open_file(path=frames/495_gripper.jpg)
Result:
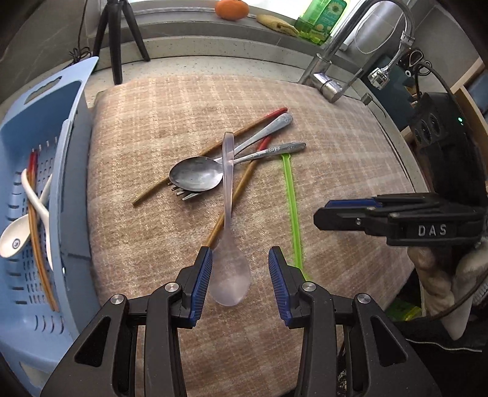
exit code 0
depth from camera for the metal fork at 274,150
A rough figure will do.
19 centimetres
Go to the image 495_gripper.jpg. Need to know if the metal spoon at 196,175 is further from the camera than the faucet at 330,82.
no
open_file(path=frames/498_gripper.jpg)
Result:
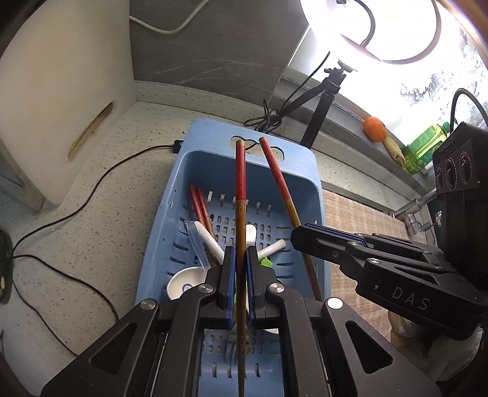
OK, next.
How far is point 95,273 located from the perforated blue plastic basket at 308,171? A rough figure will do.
31 centimetres
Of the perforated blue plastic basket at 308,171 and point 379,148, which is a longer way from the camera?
point 379,148
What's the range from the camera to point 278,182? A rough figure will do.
15 centimetres
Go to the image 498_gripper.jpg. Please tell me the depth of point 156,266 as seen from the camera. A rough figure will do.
14 centimetres
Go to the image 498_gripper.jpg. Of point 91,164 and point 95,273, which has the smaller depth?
point 95,273
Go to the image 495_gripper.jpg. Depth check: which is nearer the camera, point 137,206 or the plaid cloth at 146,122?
point 137,206
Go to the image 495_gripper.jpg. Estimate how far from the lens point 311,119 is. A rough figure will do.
24 centimetres
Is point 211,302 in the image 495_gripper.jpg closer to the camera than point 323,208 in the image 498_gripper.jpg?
yes
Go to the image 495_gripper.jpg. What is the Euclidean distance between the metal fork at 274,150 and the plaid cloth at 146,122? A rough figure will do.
14 centimetres
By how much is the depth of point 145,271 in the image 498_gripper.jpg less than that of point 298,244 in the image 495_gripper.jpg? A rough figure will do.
4 centimetres
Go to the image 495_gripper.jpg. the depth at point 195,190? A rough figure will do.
15 centimetres
